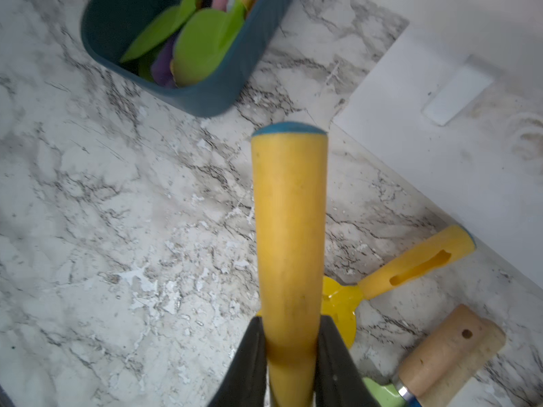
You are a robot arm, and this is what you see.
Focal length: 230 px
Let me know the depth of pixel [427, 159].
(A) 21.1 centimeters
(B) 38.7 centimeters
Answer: (A) 21.1 centimeters
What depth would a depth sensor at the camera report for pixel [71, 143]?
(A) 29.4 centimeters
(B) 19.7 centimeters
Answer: (A) 29.4 centimeters
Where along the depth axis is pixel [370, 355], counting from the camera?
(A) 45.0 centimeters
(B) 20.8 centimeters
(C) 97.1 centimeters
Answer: (B) 20.8 centimeters
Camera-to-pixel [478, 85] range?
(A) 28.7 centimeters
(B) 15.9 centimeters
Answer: (B) 15.9 centimeters
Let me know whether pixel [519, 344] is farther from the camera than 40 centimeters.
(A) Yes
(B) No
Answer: (B) No
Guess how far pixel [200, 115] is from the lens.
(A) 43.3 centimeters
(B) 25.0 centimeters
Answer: (B) 25.0 centimeters
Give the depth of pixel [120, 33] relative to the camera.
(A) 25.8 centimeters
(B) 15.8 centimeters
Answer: (A) 25.8 centimeters
